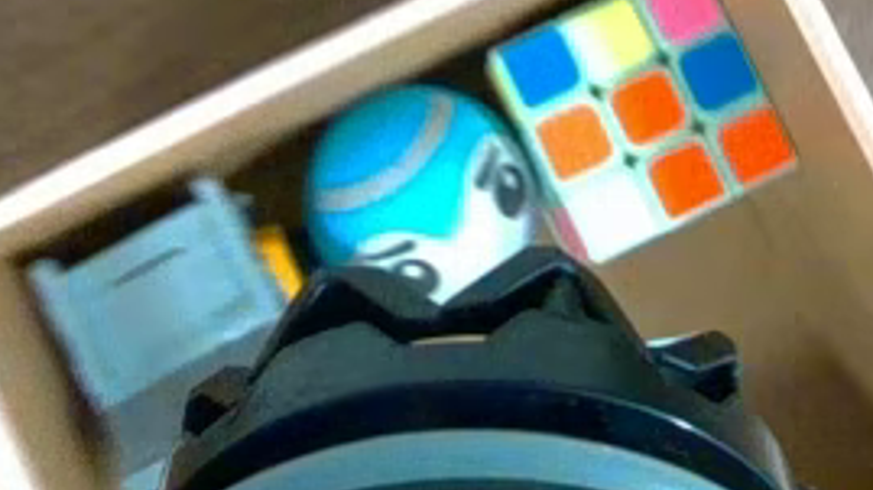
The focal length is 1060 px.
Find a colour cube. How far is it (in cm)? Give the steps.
Location: (631, 92)
Endpoints: (583, 7), (689, 219)
Apparent size = √((689 − 583)² + (219 − 7)²) = 237 px
Actual size ≈ 5.7 cm
Distance from the camera = focal length × actual size / apparent size = 1060 × 5.7 / 237 = 25.5 cm
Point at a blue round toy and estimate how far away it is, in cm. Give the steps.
Location: (423, 180)
Endpoints: (313, 152), (535, 226)
Apparent size = √((535 − 313)² + (226 − 152)²) = 234 px
Actual size ≈ 5.7 cm
Distance from the camera = focal length × actual size / apparent size = 1060 × 5.7 / 234 = 25.8 cm
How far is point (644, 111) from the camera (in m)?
0.253
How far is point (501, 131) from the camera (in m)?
0.260
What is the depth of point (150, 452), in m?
0.231
